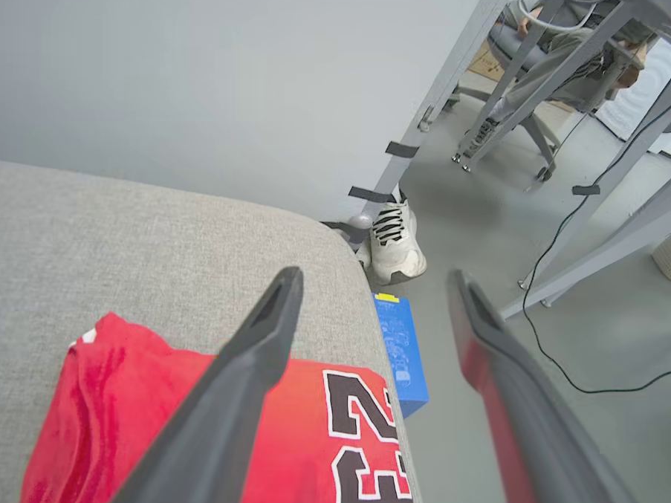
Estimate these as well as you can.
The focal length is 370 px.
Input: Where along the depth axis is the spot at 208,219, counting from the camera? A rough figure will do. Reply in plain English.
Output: The camera is separated from the spot at 208,219 by 359 mm.
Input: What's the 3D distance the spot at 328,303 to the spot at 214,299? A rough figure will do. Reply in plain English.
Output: From the spot at 328,303 to the spot at 214,299 it is 107 mm.
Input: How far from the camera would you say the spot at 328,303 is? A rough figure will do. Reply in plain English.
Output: The camera sees the spot at 328,303 at a depth of 355 mm.
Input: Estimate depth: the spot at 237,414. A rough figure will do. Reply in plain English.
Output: The estimated depth of the spot at 237,414 from the camera is 72 mm.
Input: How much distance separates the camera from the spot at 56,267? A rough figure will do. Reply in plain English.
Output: Seen from the camera, the spot at 56,267 lies at a depth of 263 mm.
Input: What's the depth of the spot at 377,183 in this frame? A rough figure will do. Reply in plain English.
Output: By my estimate, the spot at 377,183 is 589 mm from the camera.
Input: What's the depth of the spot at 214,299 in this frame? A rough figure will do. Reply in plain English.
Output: The range from the camera to the spot at 214,299 is 298 mm.
